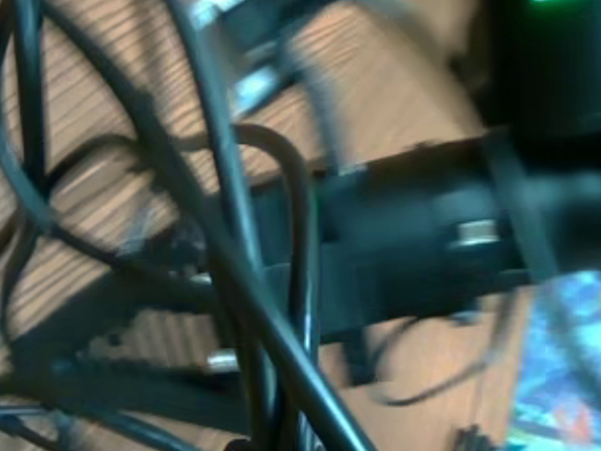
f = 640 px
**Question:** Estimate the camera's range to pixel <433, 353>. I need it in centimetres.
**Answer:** around 59.1 cm

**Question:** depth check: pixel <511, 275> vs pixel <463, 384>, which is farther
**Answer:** pixel <463, 384>

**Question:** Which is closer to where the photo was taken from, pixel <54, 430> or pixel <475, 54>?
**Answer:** pixel <475, 54>

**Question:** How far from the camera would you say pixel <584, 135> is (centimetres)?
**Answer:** around 19.6 cm

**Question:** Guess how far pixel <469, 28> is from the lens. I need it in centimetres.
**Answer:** around 19.7 cm

